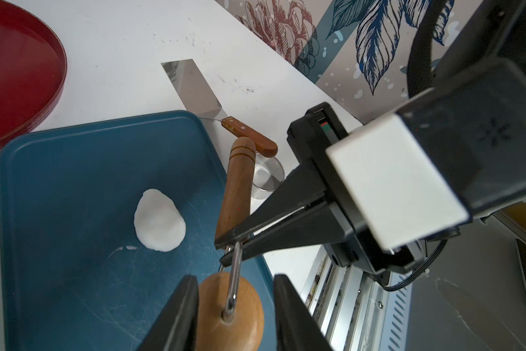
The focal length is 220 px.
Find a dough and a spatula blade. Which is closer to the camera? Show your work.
Dough: at (159, 219), depth ≈ 29.0 cm
Spatula blade: at (196, 88), depth ≈ 45.2 cm
Depths: 29.0 < 45.2
Closer: dough
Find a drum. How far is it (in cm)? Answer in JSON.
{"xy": [229, 309], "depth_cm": 10.2}
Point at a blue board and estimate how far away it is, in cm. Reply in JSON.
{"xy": [60, 185], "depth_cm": 28.6}
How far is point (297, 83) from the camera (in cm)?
57.9
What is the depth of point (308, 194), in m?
0.135
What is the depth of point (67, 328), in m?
0.226
